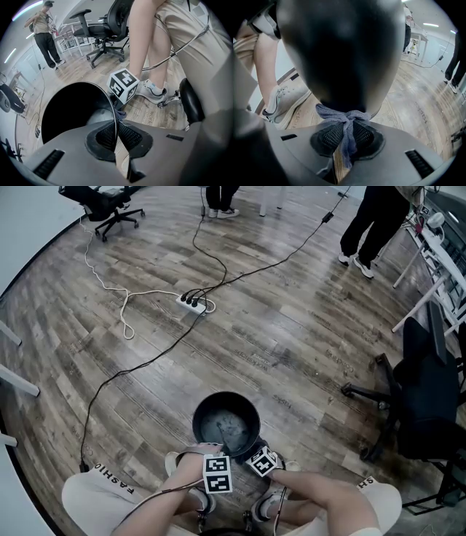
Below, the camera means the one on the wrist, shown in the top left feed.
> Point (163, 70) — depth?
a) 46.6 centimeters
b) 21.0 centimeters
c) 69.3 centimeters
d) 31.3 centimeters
b
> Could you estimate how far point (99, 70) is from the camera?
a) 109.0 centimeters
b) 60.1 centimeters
b
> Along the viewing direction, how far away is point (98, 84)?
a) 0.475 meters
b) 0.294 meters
a
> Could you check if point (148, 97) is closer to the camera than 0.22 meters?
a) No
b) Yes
a
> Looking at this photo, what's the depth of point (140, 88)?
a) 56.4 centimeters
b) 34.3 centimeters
b
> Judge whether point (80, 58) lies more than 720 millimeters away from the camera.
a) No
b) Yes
b
